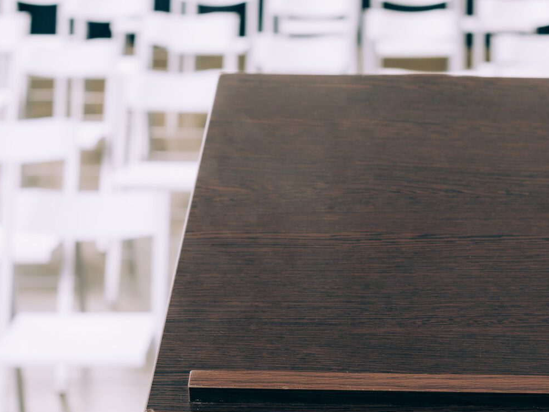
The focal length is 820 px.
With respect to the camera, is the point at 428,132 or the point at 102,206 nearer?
the point at 428,132

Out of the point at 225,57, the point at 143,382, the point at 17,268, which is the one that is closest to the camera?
the point at 143,382

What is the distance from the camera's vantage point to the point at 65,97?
4.09 m

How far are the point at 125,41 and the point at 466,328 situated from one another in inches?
253

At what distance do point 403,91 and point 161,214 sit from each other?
111 centimetres

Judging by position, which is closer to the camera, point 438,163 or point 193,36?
point 438,163

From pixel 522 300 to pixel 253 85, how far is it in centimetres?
55

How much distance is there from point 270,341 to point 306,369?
6 centimetres

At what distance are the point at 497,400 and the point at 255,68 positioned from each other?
330 centimetres

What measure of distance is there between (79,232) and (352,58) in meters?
2.30

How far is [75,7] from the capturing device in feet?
15.2

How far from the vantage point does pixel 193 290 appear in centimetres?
99

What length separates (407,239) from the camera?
40.4 inches

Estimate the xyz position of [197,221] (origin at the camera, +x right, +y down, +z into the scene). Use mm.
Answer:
(-97, 19, 1068)

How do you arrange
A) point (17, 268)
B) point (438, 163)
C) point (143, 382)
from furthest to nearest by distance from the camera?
point (17, 268) → point (143, 382) → point (438, 163)

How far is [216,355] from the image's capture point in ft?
3.05

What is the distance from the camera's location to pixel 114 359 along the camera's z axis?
82.3 inches

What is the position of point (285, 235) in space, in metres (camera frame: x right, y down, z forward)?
(0.02, 0.04, 1.05)

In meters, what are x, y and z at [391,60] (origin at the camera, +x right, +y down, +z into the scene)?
(0.95, -1.18, 6.58)

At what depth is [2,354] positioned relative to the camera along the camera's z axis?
7.01ft

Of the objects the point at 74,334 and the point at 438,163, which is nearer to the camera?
the point at 438,163

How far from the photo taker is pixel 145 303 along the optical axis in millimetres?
3250

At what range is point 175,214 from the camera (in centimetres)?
401
